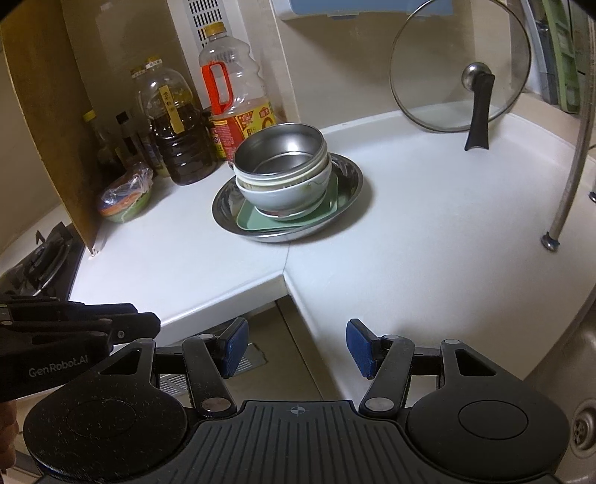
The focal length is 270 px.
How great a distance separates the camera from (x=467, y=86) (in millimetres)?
357

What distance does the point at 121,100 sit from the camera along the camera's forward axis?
0.51m

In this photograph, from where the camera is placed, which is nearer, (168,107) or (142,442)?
(142,442)

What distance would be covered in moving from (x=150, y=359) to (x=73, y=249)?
0.65 meters

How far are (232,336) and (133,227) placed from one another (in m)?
0.49

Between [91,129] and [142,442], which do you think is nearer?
[142,442]

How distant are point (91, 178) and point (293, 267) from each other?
548 millimetres

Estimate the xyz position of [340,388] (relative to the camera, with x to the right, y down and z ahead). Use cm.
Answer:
(3.7, 10.8, 21.4)

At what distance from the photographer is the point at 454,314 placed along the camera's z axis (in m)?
0.23

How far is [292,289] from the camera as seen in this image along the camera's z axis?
29.7cm

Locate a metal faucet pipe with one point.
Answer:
(573, 175)

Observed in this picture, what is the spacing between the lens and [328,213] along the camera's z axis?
357 millimetres

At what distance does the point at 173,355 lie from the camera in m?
0.08

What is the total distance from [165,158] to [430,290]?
54.4cm

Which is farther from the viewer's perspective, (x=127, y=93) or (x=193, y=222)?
(x=127, y=93)

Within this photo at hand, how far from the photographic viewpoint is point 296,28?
32.4 cm

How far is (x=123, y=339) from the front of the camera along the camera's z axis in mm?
142

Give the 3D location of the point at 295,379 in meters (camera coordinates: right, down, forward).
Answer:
(-0.001, 0.252, 0.540)

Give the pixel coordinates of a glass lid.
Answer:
(459, 62)
